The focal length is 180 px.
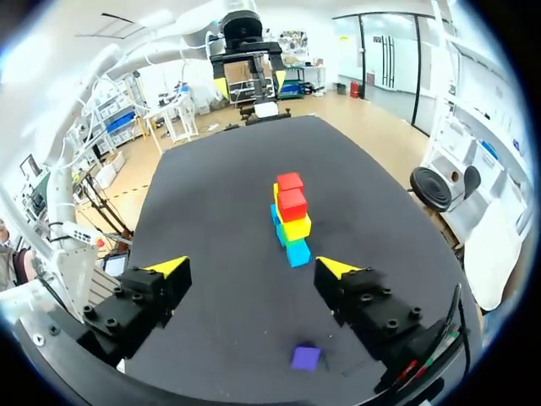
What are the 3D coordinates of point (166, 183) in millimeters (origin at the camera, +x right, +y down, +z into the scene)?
(-282, -41, 493)

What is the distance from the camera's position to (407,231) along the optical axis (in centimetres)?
26.4

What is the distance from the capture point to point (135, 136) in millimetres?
3466

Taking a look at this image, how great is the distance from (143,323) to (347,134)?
256.9 centimetres

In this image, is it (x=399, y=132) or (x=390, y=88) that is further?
(x=390, y=88)

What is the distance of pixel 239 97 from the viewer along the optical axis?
129.88 inches

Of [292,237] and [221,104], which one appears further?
[221,104]

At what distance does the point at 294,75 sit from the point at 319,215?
14.165 ft

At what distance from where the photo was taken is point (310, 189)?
390 millimetres

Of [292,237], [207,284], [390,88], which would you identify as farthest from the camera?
[390,88]

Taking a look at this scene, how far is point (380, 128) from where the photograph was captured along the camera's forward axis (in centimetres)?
220.9

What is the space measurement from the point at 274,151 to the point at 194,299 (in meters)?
0.440

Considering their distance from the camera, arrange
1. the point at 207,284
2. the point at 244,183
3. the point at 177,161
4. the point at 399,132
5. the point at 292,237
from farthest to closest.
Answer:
1. the point at 399,132
2. the point at 177,161
3. the point at 244,183
4. the point at 207,284
5. the point at 292,237

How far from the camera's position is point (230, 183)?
17.50 inches

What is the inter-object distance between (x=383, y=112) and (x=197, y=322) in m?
4.155

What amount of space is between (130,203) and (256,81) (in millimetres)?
2302

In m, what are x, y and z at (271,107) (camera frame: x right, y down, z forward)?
(0.187, -1.276, 2.343)

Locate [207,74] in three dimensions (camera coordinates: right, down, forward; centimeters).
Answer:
(-115.1, -274.5, 322.6)

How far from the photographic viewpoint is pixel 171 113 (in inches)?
132.86

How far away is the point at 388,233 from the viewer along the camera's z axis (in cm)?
27.4

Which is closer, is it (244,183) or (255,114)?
(244,183)

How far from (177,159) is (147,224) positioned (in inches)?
11.44

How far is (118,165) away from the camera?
2.400m
